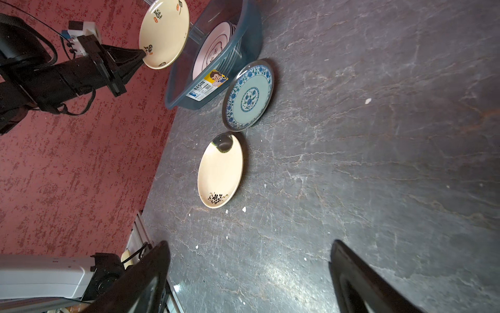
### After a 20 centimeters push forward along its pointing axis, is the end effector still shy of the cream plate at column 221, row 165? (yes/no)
yes

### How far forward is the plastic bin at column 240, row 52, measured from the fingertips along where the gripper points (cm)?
approximately 36.5 centimeters

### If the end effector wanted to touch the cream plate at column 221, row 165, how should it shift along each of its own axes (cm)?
left 5.3 centimeters, down 11.4 centimeters and forward 27.6 centimeters

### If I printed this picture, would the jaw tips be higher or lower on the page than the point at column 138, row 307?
higher

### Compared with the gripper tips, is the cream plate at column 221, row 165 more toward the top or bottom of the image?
top

